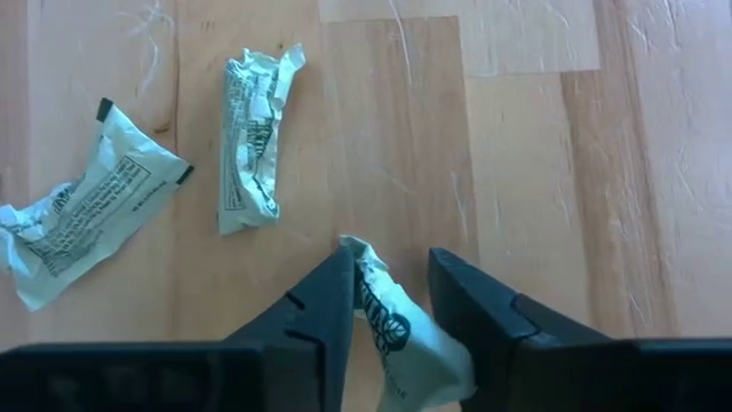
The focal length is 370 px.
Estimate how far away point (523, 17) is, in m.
0.11
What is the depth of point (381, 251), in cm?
10.5
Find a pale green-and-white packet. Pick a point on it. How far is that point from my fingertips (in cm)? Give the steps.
Where the fingertips would meet: pixel (399, 267), depth ≈ 10.9 cm
Pale green-and-white packet: pixel (260, 74), depth ≈ 10.2 cm
Forward = object depth - fingertip depth = 10.2 - 10.9 = -0.7 cm
Right of the fingertips ≈ -3.9 cm
Down from the fingertips ≈ -5.4 cm
Distance = √(forward² + right² + down²) = √((-0.7)² + (-3.9)² + (-5.4)²) = 6.7 cm
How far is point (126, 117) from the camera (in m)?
0.10
